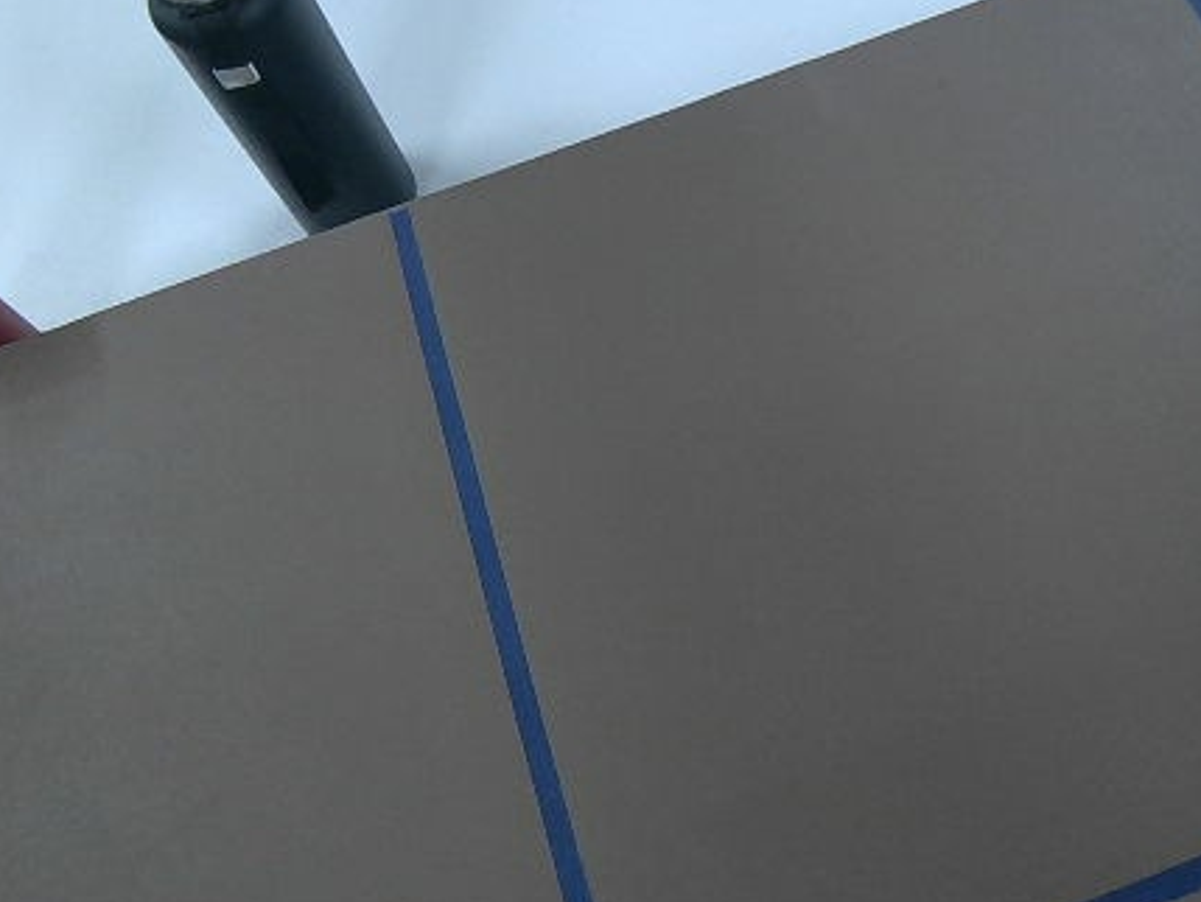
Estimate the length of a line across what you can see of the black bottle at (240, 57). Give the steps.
Real span ≈ 6.5 cm
Opposite edges: (197, 82), (319, 13)
Span in the image = √((319 − 197)² + (82 − 13)²) = 140 px
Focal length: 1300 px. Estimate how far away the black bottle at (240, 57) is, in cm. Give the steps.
Depth = focal length × real span ÷ span in the image = 1300 × 6.5 ÷ 140 = 60.4 cm
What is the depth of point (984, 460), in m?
0.54
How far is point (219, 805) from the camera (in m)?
0.51
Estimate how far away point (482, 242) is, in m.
0.62
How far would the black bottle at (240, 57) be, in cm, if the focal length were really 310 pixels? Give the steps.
Depth = focal length × real span ÷ span in the image = 310 × 6.5 ÷ 140 = 14.4 cm
